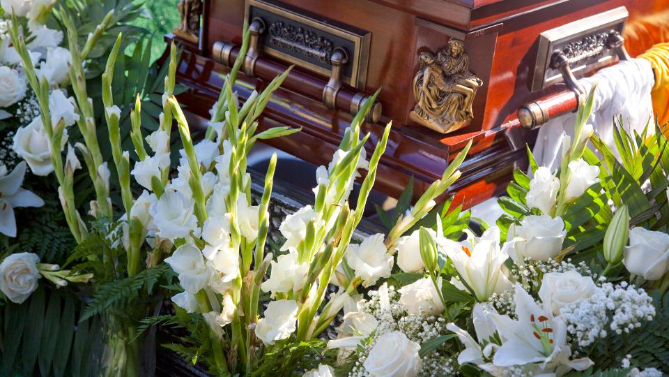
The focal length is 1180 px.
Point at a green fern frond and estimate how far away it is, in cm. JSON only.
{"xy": [123, 290], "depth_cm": 195.8}
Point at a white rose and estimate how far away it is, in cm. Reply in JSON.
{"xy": [564, 290], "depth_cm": 163.6}
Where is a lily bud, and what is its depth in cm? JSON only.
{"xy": [617, 236], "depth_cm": 169.7}
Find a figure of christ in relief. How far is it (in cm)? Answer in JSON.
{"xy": [445, 87], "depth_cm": 222.9}
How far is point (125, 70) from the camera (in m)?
2.571
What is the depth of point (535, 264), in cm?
176.4
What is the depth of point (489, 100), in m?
2.322
